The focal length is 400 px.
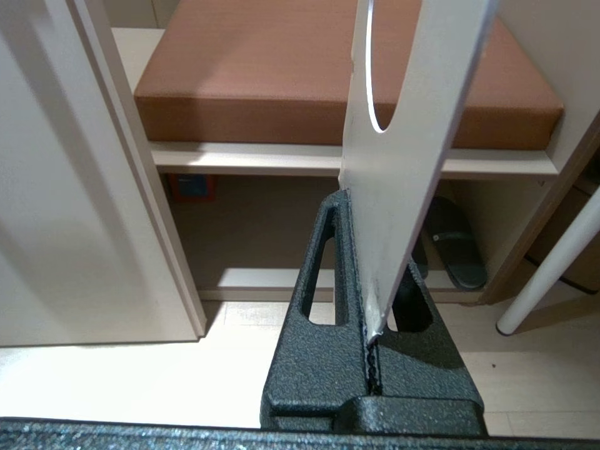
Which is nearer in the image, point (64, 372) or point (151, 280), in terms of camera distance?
point (151, 280)

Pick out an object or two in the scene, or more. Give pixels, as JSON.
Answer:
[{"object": "sign", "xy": [411, 125]}]

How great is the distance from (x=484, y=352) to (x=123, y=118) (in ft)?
2.821

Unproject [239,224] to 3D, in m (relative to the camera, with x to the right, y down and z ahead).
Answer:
(-0.159, -0.002, 1.059)

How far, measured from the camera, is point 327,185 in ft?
3.740

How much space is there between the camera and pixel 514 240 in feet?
2.636

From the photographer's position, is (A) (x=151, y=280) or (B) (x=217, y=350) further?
(B) (x=217, y=350)

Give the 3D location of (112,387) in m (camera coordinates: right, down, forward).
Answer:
(-0.391, 0.339, 0.847)

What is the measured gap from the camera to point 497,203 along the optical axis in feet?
2.844

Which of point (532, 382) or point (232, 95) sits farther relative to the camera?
point (532, 382)

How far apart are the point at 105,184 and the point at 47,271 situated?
257mm

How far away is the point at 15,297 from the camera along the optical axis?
2.475ft

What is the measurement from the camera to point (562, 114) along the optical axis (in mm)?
653

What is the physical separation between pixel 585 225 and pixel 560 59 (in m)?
0.283

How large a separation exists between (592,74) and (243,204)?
801 mm

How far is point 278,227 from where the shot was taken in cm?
105.4

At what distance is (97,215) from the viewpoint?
0.603 m

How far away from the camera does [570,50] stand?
63.7 cm
